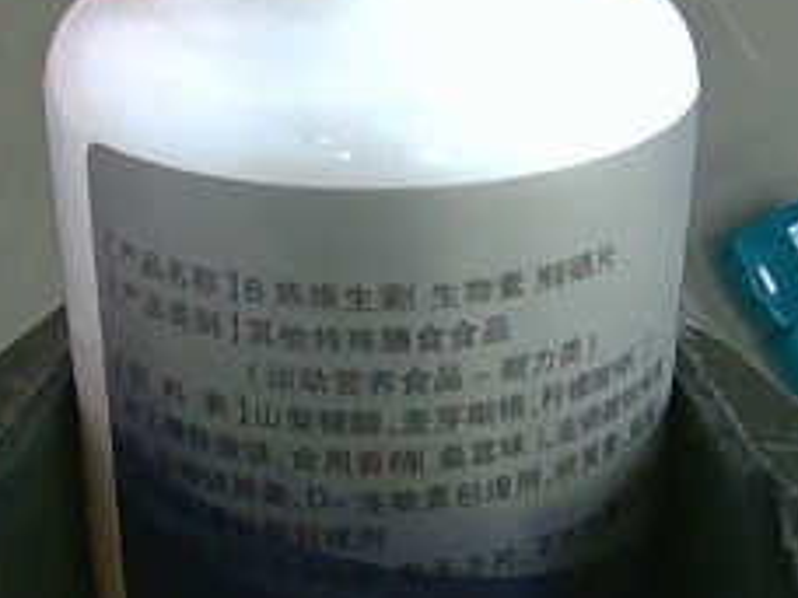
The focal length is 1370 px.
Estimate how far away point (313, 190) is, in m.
0.092
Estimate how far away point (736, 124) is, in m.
0.411
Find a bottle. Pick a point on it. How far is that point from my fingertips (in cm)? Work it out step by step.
Where the fingertips would meet: at (376, 322), depth ≈ 14.9 cm
Bottle: at (369, 124), depth ≈ 9.2 cm
Forward = object depth − fingertip depth = 9.2 − 14.9 = -5.7 cm
Right of the fingertips ≈ -0.1 cm
Down from the fingertips ≈ -2.1 cm
Distance = √(forward² + right² + down²) = √((-5.7)² + (-0.1)² + (-2.1)²) = 6.1 cm
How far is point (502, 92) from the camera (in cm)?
9.4
